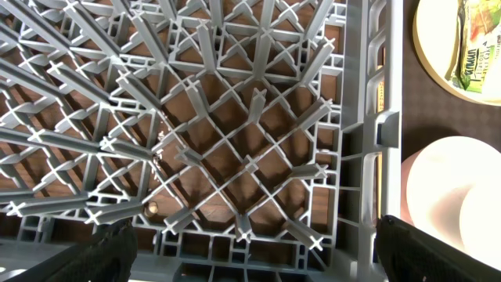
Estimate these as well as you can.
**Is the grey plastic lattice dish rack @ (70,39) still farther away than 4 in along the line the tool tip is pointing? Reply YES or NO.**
YES

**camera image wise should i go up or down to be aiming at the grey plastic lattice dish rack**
up

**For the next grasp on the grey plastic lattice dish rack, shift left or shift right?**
left

